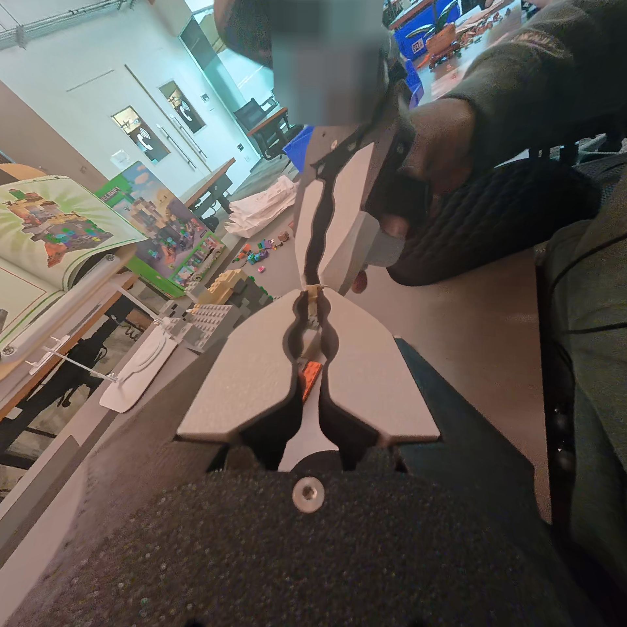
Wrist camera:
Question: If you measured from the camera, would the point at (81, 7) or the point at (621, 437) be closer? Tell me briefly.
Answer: The point at (621, 437), by the look of it.

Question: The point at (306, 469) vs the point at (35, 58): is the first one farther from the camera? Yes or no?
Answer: no

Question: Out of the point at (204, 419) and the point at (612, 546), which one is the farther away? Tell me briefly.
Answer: It would be the point at (612, 546).

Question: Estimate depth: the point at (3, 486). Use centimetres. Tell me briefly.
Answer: Roughly 225.1 cm.

